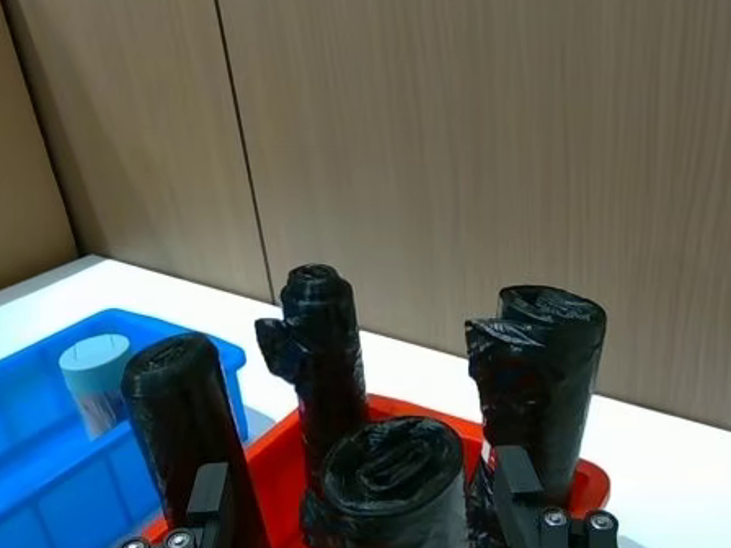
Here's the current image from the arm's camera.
Question: How much more remote from the camera is pixel (382, 131) than pixel (273, 494)?
(A) 0.160 m (B) 0.270 m (C) 0.456 m
Answer: A

Question: Report the point-to-point distance between pixel (139, 426) and pixel (273, 494).
(A) 0.124 m (B) 0.274 m (C) 0.083 m (D) 0.184 m
Answer: A

Question: How far off is pixel (444, 46) from whoever took this picture?
(A) 0.239 m (B) 0.457 m (C) 0.873 m (D) 1.671 m
Answer: B

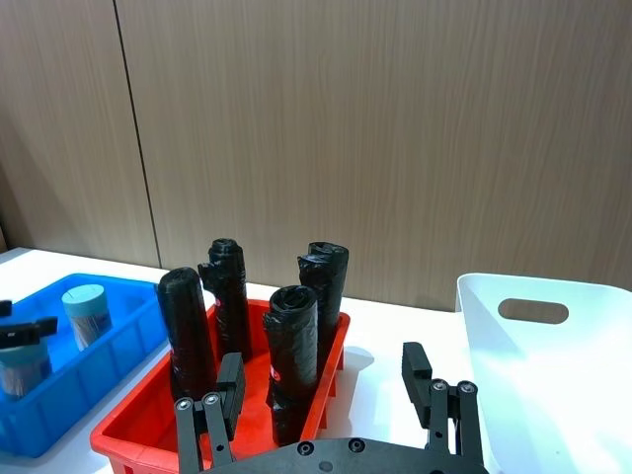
Question: Report the point-to-point distance between pixel (147, 126) and pixel (602, 78).
(A) 0.380 m (B) 0.654 m
Answer: B

Question: How far off is pixel (332, 54) from whoever took this picture?
(A) 1.127 m (B) 0.530 m
Answer: B

